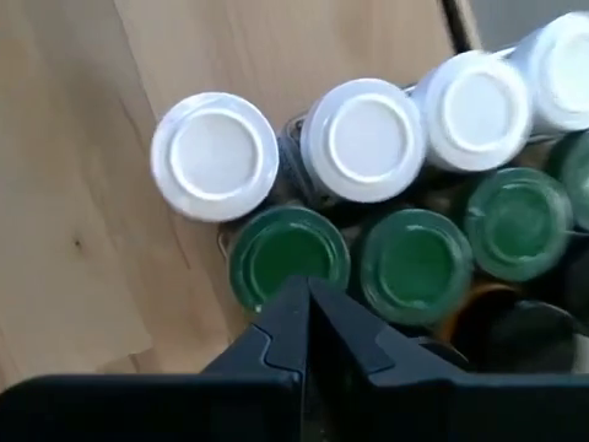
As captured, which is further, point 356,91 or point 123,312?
point 123,312

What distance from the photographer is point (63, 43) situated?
25.9cm

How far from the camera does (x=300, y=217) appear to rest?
0.468 ft

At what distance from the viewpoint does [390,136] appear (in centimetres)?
14.6

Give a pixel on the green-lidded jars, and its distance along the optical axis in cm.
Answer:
(292,252), 14.3 cm

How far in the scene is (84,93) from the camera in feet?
0.865

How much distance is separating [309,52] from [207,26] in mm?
63

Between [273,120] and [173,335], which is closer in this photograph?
[273,120]

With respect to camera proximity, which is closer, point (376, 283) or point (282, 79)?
point (376, 283)

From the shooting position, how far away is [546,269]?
16.3 centimetres

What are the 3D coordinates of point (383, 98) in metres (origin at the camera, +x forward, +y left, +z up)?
(0.143, -0.031, 0.043)

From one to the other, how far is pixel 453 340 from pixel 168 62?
0.210 m

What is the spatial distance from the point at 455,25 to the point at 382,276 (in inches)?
8.77

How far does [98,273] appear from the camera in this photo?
0.272m

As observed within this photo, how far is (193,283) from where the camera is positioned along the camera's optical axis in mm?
285

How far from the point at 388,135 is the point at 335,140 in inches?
0.78

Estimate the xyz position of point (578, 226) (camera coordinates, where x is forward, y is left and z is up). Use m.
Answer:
(0.165, -0.113, -0.002)

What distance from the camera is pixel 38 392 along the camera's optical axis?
3.3cm
